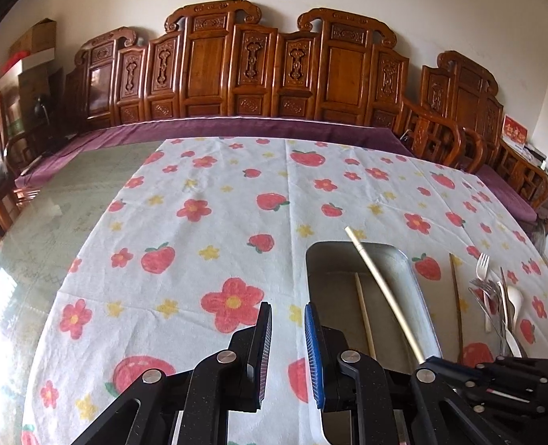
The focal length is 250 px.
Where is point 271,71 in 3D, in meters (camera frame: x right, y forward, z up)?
(-0.024, 1.070, 0.763)

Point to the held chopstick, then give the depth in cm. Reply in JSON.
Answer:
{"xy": [395, 310], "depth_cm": 24.4}

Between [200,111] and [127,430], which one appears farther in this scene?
[200,111]

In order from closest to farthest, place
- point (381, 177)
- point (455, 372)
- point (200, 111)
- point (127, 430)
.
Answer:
1. point (127, 430)
2. point (455, 372)
3. point (381, 177)
4. point (200, 111)

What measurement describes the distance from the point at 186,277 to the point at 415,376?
0.888 ft

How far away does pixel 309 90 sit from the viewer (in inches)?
43.58

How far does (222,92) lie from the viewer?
3.678 ft

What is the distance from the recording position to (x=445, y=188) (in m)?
0.517

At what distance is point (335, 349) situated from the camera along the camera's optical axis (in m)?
0.079

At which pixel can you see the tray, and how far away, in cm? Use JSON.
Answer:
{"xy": [329, 281], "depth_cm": 28.3}

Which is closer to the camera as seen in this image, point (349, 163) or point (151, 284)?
point (151, 284)

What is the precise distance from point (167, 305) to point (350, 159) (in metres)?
0.506

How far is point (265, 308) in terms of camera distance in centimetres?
11.3

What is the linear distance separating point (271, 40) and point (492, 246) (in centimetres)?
125.2

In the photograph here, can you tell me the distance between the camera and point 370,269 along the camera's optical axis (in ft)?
0.898

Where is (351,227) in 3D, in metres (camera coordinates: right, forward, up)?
(0.119, 0.366, -0.007)

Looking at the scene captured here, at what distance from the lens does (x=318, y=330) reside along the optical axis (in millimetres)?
89

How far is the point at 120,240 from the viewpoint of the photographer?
0.322 meters

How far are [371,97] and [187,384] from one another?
4.474ft
